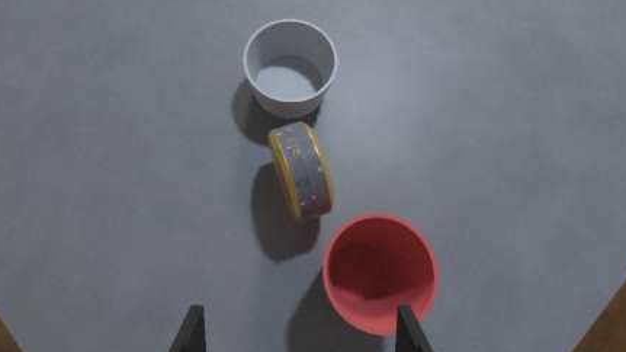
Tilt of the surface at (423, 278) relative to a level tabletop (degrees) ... 82 deg
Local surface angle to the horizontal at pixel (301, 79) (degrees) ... 0 deg
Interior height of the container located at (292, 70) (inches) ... 1.9 inches
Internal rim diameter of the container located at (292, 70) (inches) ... 3.3 inches
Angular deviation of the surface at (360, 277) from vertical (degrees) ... 90 deg
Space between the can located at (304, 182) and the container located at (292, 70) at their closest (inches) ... 0.8 inches
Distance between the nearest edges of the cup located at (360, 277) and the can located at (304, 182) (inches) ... 0.8 inches
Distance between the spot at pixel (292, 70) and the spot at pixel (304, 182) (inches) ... 6.4 inches
